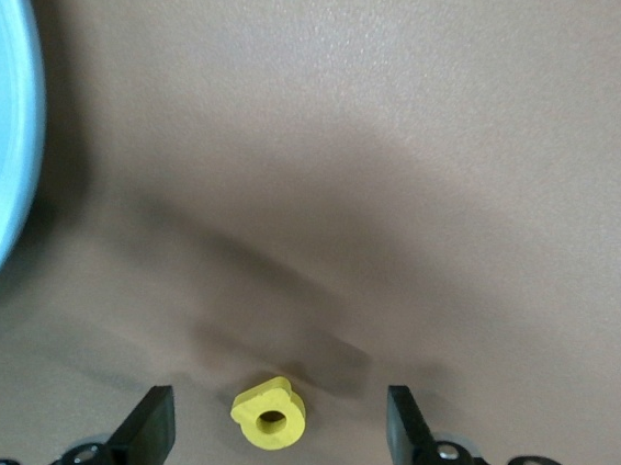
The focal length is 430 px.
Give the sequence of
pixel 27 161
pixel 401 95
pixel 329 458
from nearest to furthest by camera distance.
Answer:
pixel 27 161 < pixel 401 95 < pixel 329 458

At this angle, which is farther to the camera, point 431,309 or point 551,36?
point 431,309

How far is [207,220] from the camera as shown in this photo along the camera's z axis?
0.143m

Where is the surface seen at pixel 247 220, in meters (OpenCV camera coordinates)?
(-0.021, -0.004, 0.143)

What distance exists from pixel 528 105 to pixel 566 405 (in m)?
0.113

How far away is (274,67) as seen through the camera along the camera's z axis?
0.130 metres

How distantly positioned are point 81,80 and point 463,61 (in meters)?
0.117

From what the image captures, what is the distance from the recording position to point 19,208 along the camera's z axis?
0.114m

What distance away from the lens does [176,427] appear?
166 millimetres

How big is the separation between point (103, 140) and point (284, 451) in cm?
13.4

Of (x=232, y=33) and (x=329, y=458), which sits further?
(x=329, y=458)

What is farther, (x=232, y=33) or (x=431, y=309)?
(x=431, y=309)

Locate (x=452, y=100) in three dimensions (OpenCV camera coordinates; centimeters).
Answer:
(4.4, -4.1, 13.2)

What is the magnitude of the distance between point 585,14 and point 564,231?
6.6cm

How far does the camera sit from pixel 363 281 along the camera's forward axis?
148 mm

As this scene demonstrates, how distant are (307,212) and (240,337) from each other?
0.053 metres

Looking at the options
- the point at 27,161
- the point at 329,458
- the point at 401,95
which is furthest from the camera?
the point at 329,458

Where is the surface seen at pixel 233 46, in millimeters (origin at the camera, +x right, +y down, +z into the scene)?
(-23, -56, 129)

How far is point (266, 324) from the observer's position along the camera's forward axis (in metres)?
0.153

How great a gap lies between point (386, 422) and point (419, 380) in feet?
0.066

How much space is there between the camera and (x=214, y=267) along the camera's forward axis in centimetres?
14.8

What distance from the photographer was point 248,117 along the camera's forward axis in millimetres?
134

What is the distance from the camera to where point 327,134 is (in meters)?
0.135
